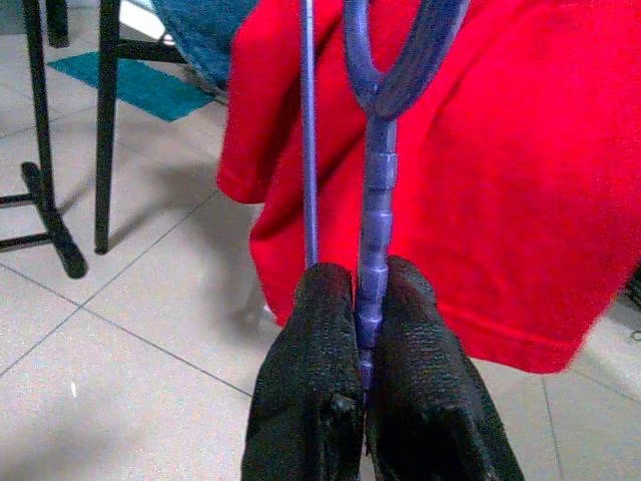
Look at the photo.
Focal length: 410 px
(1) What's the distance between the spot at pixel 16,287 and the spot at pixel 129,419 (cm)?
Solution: 38.0
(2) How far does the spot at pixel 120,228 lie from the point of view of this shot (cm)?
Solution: 103.8
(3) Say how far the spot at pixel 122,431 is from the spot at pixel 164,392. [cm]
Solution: 9.4
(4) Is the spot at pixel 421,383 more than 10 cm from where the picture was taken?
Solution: No
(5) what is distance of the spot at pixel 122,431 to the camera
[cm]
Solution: 69.2
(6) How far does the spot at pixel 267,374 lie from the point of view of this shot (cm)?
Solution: 6.5
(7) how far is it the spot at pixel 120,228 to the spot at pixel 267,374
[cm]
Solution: 109.7
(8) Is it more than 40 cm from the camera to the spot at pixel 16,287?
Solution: Yes
